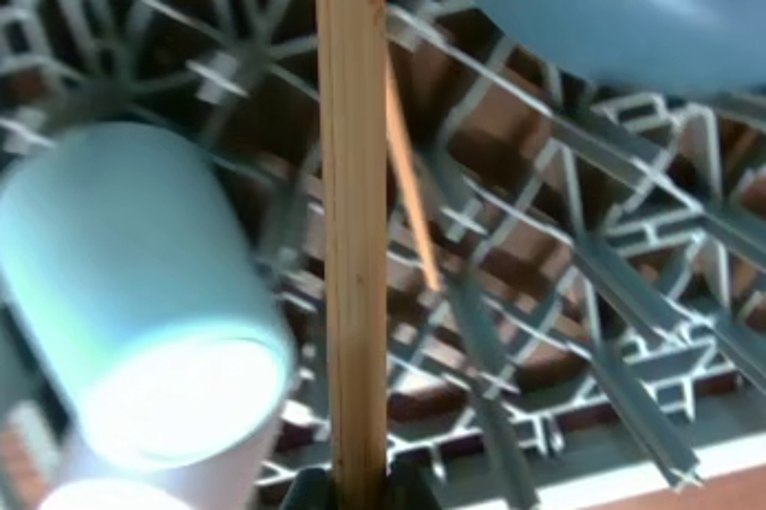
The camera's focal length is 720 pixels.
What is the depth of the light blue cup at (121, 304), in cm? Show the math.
Physical span ~ 6.2 cm
Opposite edges: (34, 348), (243, 243)
Apparent span = sqrt((243 - 34)**2 + (348 - 243)**2) = 234 px
Depth = focal length * physical span / apparent span = 720 * 6.2 / 234 = 19.1 cm
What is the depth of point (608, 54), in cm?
19.4
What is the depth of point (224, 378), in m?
0.18
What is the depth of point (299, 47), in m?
0.25
